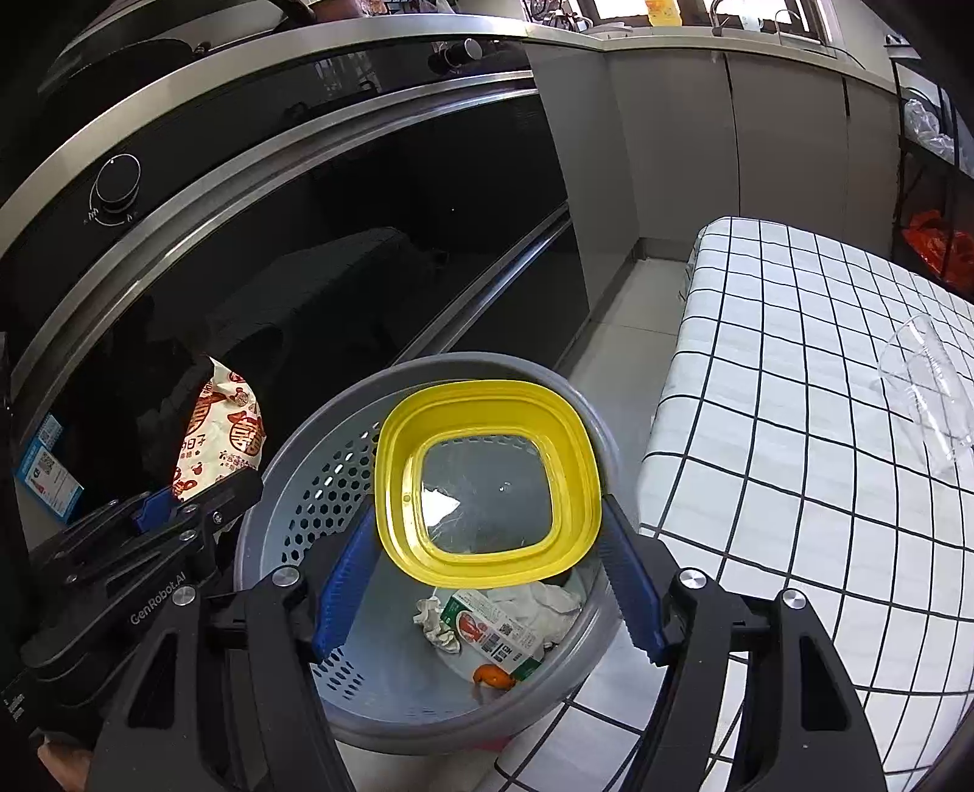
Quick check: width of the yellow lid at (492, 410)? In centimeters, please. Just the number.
7.2
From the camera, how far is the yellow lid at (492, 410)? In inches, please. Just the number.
5.2
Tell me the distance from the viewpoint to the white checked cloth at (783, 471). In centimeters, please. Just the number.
16.5
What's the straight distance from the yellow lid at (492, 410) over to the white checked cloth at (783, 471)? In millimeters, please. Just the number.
174
